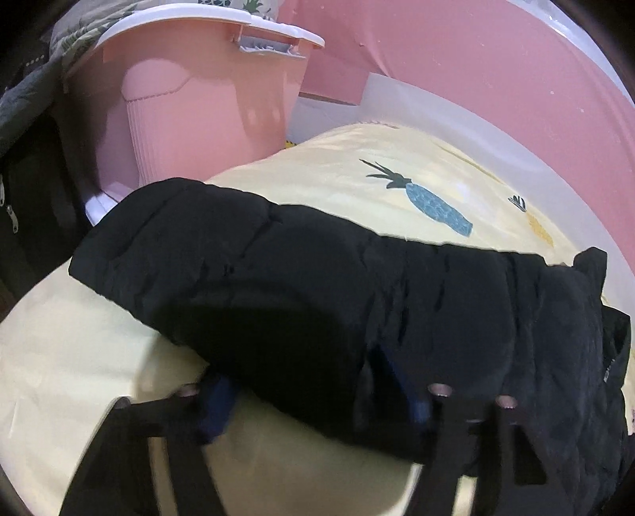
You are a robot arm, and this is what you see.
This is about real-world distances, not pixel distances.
distance from pixel <341, 438> to pixel <336, 103> is roughly 83.9 cm
From the lens, pixel <225, 353> is about 10.3 cm away.
Pixel <150, 359> is at a depth of 9.5 cm.
Pixel <199, 104> sits 22.2 cm from the camera.
When pixel <336, 103> and pixel <245, 372> are compared by distance to the camera, the closer is pixel <245, 372>.
Behind pixel <341, 438>, at a greater camera distance, sits pixel <433, 238>, by 13.1 cm.
